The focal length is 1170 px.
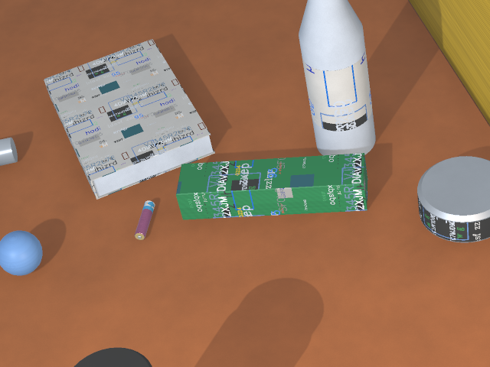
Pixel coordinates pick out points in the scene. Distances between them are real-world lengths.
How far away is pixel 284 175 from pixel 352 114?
3.51 inches

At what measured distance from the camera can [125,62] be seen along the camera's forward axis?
1292 millimetres

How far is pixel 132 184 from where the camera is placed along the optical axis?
1.18m

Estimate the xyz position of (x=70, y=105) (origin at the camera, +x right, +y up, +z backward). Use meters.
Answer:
(-0.187, 0.083, -1.252)

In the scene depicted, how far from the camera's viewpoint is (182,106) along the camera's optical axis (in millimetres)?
1220

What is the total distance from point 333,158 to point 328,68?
0.292ft

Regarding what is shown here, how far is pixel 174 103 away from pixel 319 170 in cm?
20.3

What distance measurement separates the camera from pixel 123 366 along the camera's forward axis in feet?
2.70

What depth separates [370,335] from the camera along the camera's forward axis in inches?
39.27

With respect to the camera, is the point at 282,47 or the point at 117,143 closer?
the point at 117,143

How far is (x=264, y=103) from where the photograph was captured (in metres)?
1.24

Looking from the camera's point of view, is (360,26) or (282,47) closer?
(360,26)

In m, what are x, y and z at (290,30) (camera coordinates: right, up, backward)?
(0.052, 0.174, -1.329)

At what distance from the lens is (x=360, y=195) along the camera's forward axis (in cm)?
109.0

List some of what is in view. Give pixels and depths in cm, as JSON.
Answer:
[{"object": "box", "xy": [273, 186], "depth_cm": 109.7}, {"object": "battery", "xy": [145, 220], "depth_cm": 113.0}]

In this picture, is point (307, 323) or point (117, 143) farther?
point (117, 143)

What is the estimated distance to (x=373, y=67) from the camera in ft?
4.12

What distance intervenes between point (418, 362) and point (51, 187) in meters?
0.44
